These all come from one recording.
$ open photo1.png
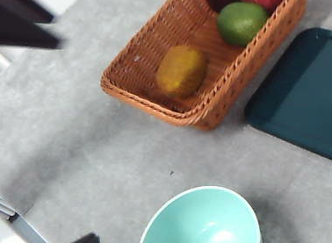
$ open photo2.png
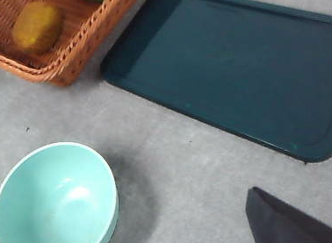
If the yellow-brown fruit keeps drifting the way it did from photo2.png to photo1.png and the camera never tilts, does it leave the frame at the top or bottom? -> bottom
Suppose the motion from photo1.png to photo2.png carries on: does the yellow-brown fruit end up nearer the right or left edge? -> left
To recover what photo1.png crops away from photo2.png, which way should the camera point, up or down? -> down
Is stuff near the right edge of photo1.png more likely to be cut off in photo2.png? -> no
